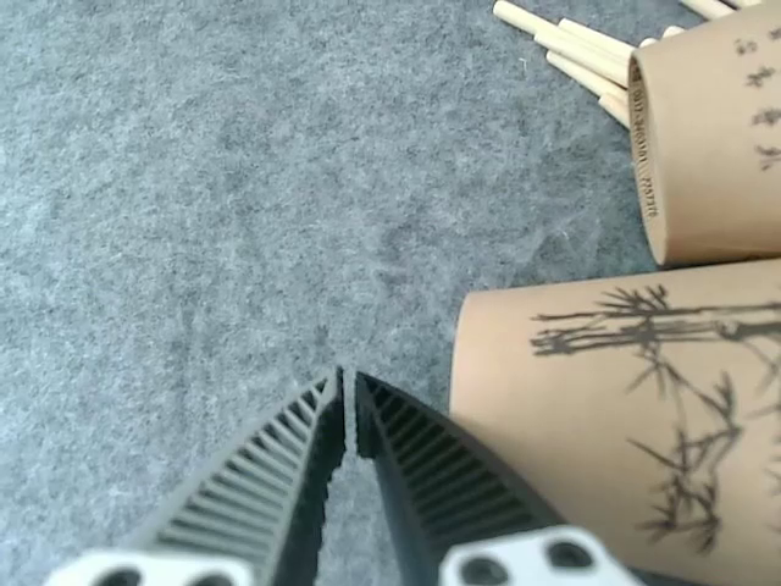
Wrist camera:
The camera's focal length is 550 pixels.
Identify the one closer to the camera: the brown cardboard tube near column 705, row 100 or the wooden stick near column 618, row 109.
It looks like the brown cardboard tube is nearer.
